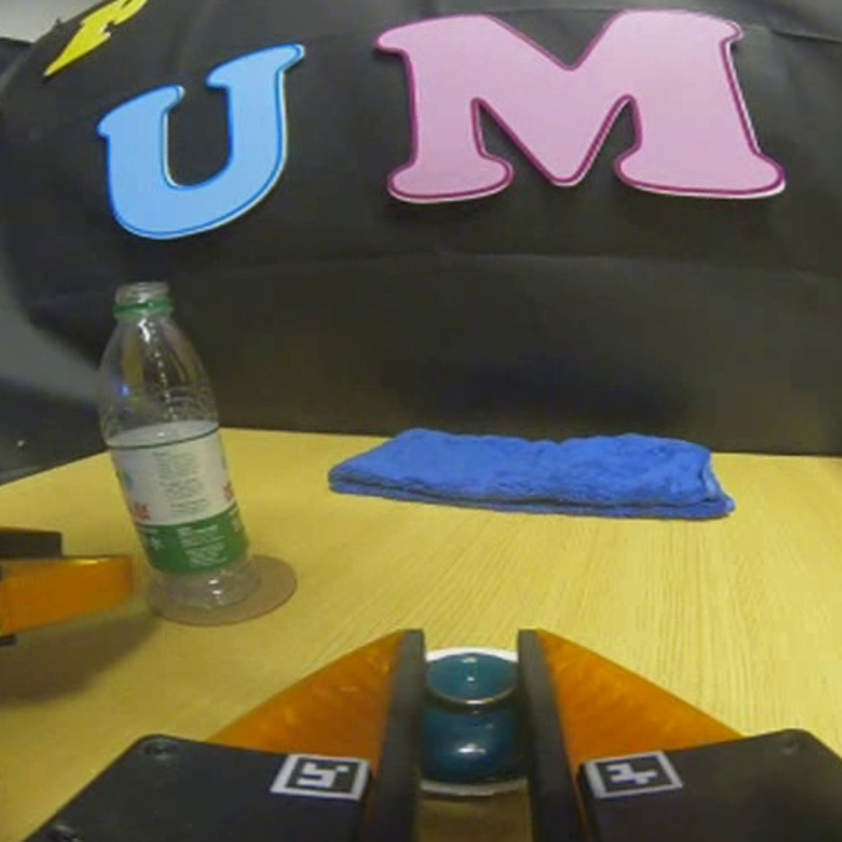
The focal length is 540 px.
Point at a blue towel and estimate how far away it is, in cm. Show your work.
Pixel: (611, 477)
Edge pixels: (337, 464), (715, 479)
Size in pixels = sqrt((715 - 337)^2 + (479 - 464)^2) = 378 px
True size ≈ 35.2 cm
Depth = focal length * true size / size in pixels = 540 * 35.2 / 378 = 50.3 cm
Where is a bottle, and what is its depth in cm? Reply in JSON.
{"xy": [159, 397], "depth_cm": 24.9}
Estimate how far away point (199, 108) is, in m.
0.51
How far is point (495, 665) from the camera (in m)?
0.13
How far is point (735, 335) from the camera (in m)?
0.49
